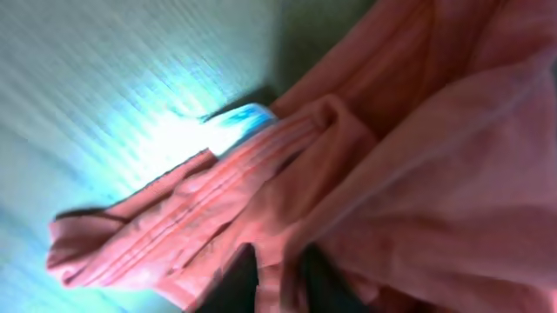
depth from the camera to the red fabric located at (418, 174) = 11 centimeters
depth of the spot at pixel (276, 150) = 12 centimeters
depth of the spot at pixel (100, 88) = 12 centimeters
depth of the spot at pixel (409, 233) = 12 centimeters
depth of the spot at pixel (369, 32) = 11 centimeters
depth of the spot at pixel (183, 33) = 11 centimeters
